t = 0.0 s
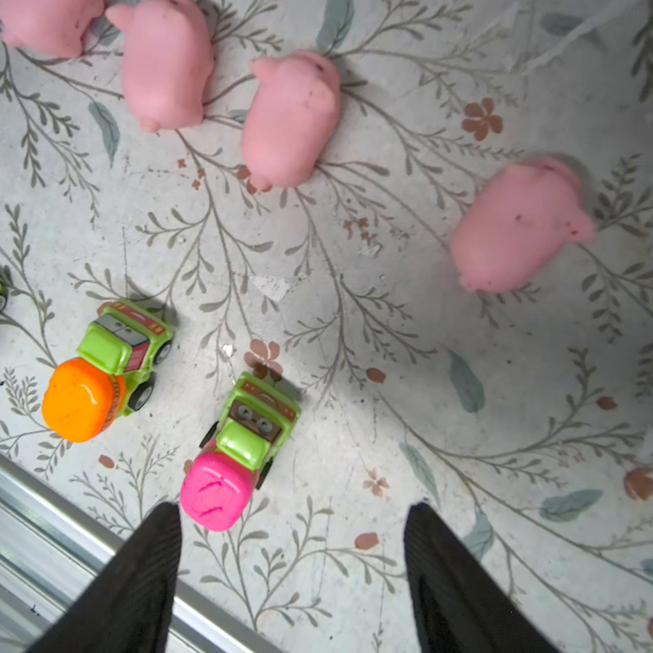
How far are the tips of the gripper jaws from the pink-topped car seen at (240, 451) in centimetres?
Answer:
Around 5.0 centimetres
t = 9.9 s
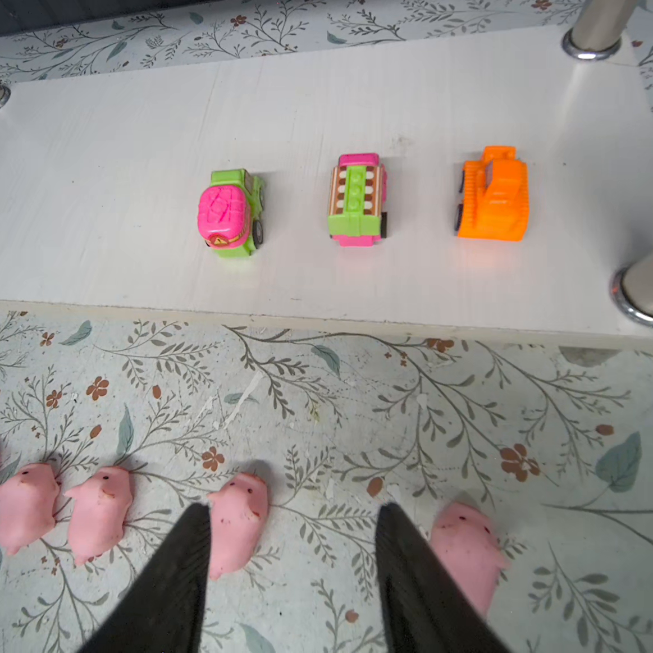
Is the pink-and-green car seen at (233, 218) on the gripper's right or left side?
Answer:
Left
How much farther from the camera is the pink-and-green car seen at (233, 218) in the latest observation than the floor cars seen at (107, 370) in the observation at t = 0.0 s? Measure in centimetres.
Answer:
4.3 centimetres
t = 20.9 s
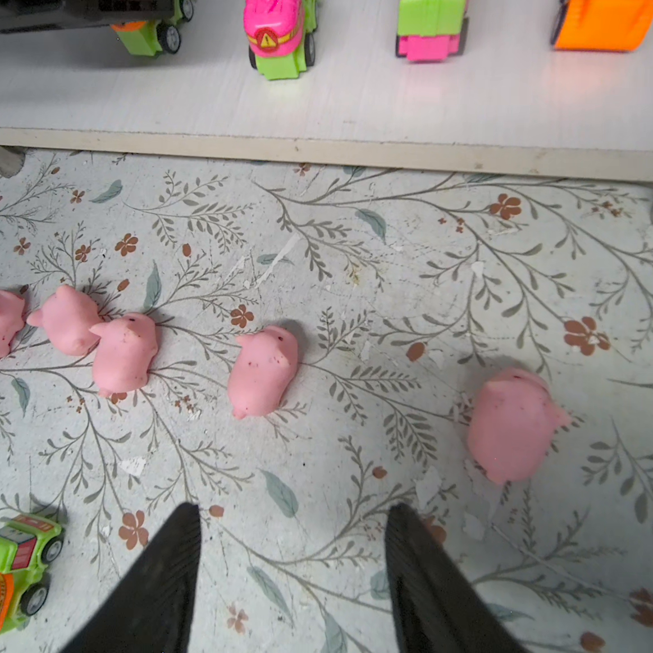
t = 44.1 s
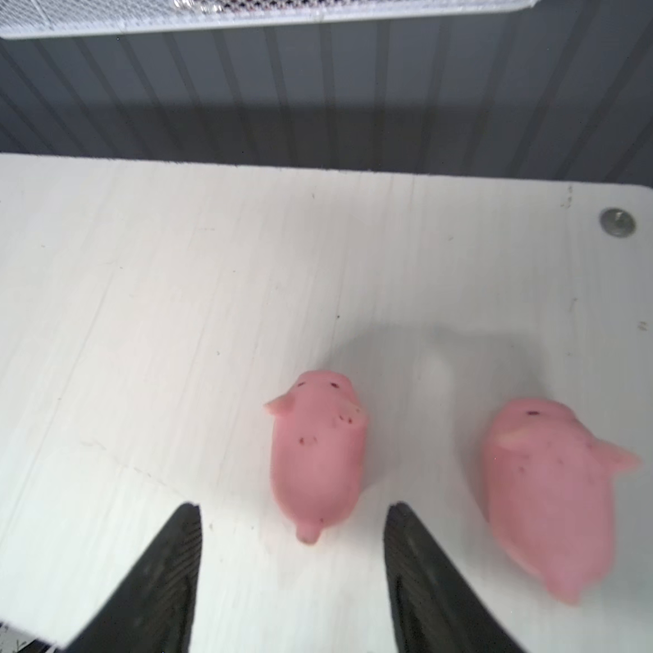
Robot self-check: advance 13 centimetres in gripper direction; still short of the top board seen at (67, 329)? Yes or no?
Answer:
No
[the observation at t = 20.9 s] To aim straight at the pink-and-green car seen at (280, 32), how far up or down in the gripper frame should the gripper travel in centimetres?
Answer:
Up: 11.4 centimetres
